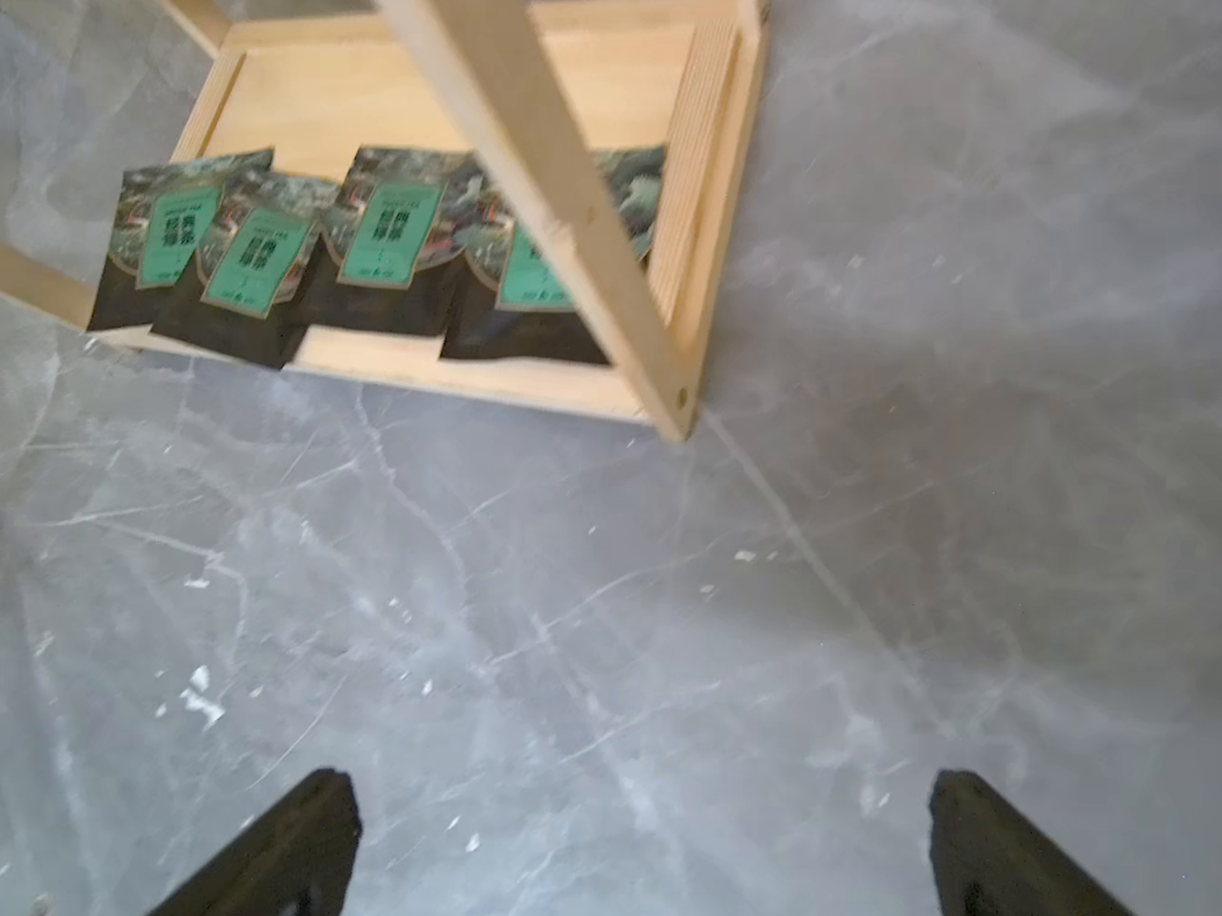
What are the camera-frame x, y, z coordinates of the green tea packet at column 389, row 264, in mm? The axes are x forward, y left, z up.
(266, 104, 76)

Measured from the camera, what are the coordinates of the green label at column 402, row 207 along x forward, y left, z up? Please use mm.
(275, 102, 102)

